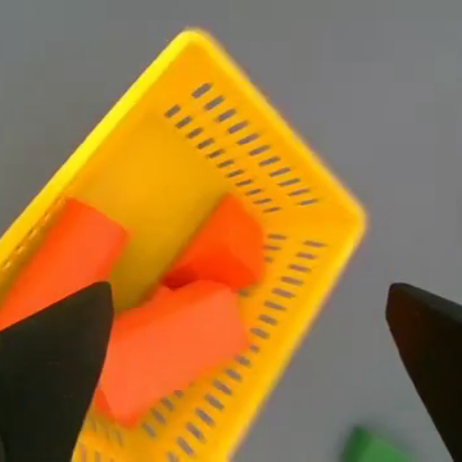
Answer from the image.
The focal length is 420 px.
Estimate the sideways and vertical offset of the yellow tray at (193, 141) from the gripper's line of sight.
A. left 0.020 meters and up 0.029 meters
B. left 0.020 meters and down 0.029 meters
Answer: A. left 0.020 meters and up 0.029 meters
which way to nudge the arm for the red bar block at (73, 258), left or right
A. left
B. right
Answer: A. left
